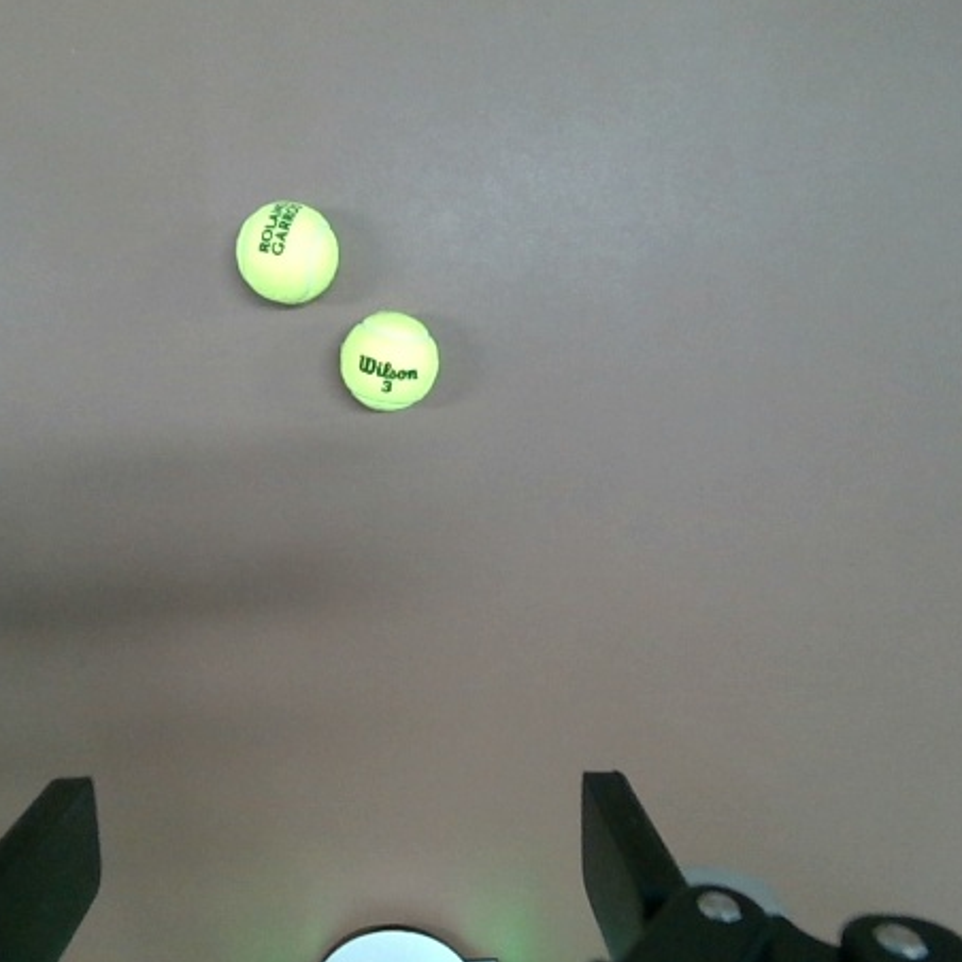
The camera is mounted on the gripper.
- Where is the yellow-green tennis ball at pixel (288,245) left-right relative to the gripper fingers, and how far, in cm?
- Left: 5.4 centimeters
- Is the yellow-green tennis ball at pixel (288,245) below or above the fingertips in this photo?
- Above
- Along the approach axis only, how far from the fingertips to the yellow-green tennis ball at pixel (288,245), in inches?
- 15.2 inches
